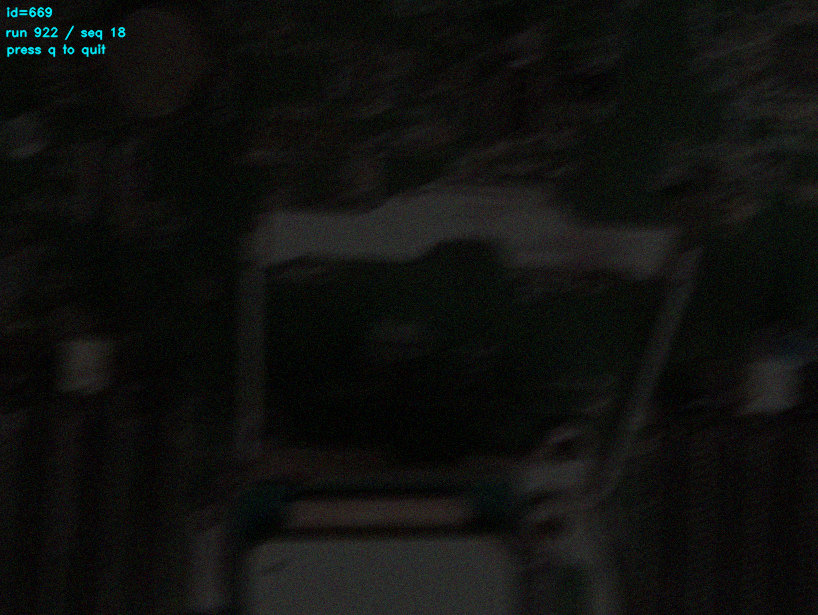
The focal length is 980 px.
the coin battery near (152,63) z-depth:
17.6 cm
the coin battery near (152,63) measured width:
2.2 cm
